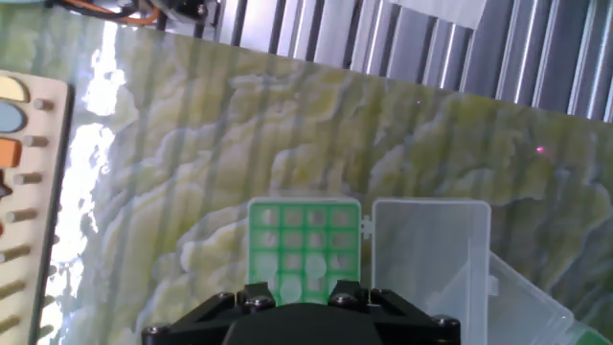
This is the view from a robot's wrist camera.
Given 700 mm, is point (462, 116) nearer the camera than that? Yes
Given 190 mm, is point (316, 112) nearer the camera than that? No
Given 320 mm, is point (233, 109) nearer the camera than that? No
